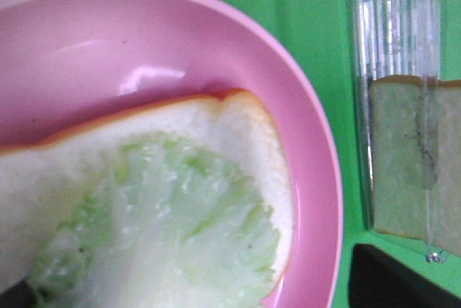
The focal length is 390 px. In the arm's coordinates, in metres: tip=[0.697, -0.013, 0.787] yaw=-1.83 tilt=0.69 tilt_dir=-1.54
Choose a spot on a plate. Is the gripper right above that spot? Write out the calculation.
Plate: pixel (56, 64)
Going straight down, the gripper lands at: (169, 246)
Gap right in the picture ≈ -0.031 m
Gap up in the picture ≈ 0.062 m
Picture right, in the arm's axes = (cos(yaw), sin(yaw)) = (cos(-1.83), sin(-1.83)) = (-0.256, -0.967)
Picture up, in the arm's axes = (-sin(yaw), cos(yaw)) = (0.967, -0.256)
Move = gap right × picture right + gap up × picture up = -0.031 × (-0.256, -0.967) + 0.062 × (0.967, -0.256) = (0.068, 0.014) m
Goal = tip + move = (0.697, -0.013) + (0.068, 0.014) = (0.765, 0.001) m
Distance to move = √(0.068² + 0.014²) = 0.069 m
Lined up (within 0.02 m)? 0.069 ≥ 0.02, so no
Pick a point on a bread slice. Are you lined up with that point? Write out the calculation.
Bread slice: pixel (408, 169)
Going straight down, the gripper lands at: (169, 246)
Gap right in the picture ≈ 0.172 m
Gap up in the picture ≈ 0.012 m
Picture right, in the arm's axes = (cos(yaw), sin(yaw)) = (cos(-1.83), sin(-1.83)) = (-0.256, -0.967)
Picture up, in the arm's axes = (-sin(yaw), cos(yaw)) = (0.967, -0.256)
Move = gap right × picture right + gap up × picture up = 0.172 × (-0.256, -0.967) + 0.012 × (0.967, -0.256) = (-0.032, -0.169) m
Goal = tip + move = (0.697, -0.013) + (-0.032, -0.169) = (0.665, -0.182) m
Distance to move = √((-0.032)² + (-0.169)²) = 0.172 m
Lined up (within 0.02 m)? 0.172 ≥ 0.02, so no
